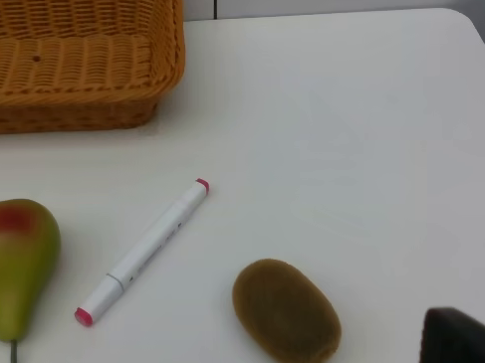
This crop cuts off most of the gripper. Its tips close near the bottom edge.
- How far to the left or right of where the gripper is pointing is the kiwi?
A) 6.8 cm to the left B) 6.8 cm to the right
- B
- Forward gap along the gripper's pointing direction between gripper tips and the kiwi?
A) 47.9 cm B) 21.9 cm
- B
